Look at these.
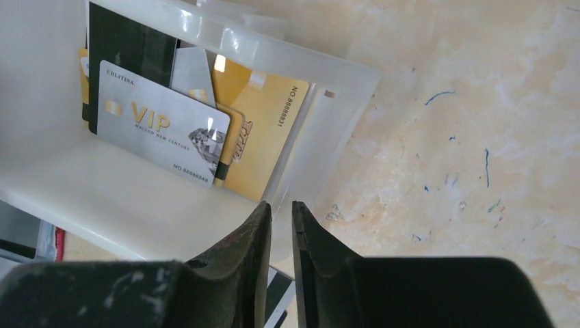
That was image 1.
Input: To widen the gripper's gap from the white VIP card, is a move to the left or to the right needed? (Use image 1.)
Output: Right
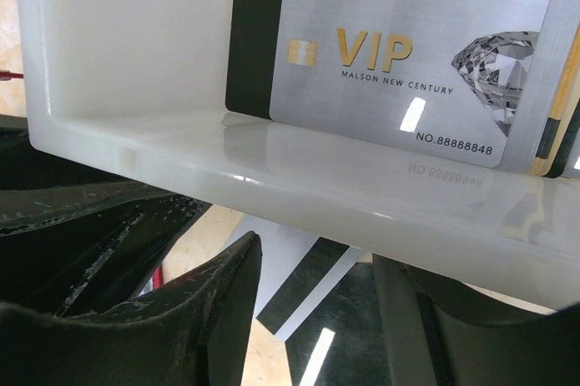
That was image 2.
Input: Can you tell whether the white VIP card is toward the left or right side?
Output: Right
